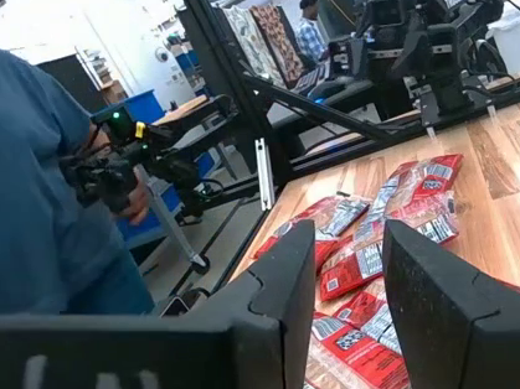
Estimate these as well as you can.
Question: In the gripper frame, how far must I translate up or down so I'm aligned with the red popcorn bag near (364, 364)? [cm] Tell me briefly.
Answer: That's 17.3 centimeters down, gripper frame.

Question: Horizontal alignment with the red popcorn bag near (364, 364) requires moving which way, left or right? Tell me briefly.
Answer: Pretty sure it's right.

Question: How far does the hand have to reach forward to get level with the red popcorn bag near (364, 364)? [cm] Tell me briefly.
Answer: Approximately 12.4 centimeters.

